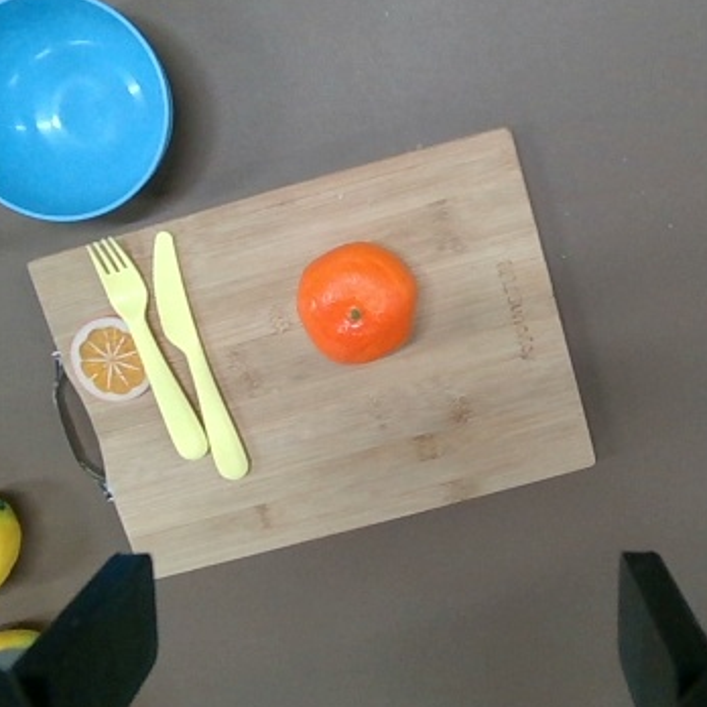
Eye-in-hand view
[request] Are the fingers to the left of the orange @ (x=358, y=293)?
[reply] no
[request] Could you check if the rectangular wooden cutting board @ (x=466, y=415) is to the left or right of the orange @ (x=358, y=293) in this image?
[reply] right
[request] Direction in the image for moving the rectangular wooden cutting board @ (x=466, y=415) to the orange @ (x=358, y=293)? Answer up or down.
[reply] up
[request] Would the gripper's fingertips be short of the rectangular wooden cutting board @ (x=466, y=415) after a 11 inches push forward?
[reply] yes
